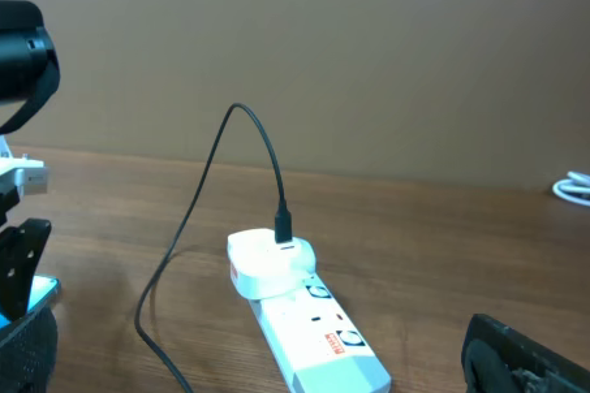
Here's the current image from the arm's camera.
left-right and up-down from the tool axis to the white power strip at x=337, y=379 = right by 5.0 cm, down by 16.5 cm
viewer distance to the white power strip at x=337, y=379 = 27.8 cm
remaining stroke from fingertips to the white plug at x=271, y=264 = 20.8 cm
